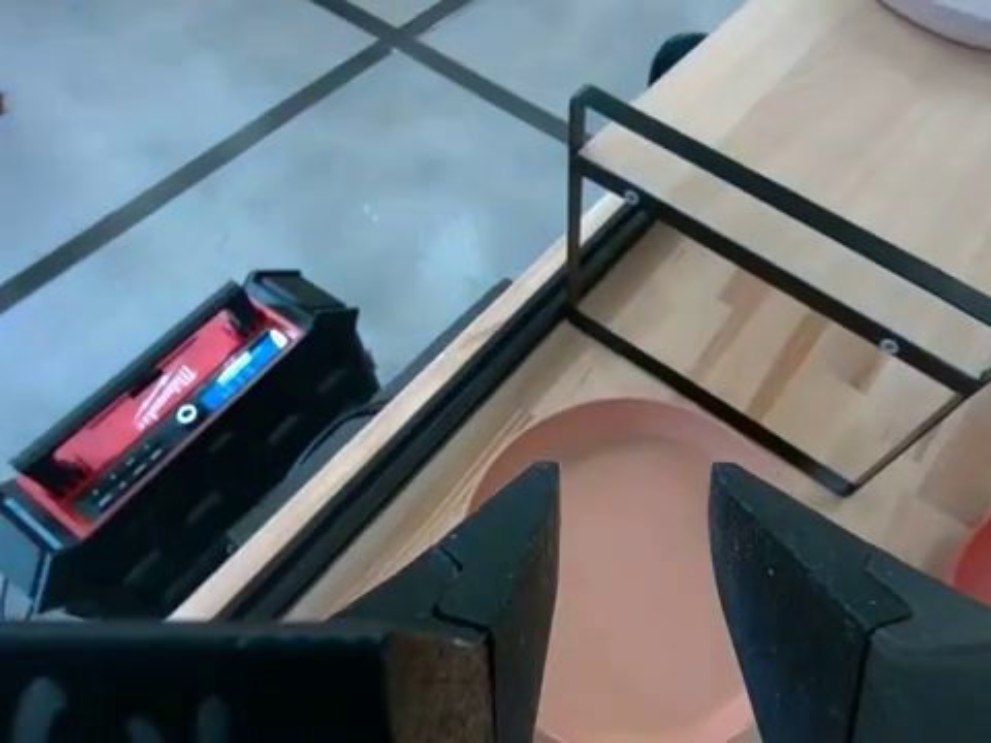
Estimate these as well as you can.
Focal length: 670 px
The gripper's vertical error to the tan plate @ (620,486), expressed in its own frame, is 5.3 inches down.
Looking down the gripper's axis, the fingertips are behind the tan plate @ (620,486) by 9.6 inches.
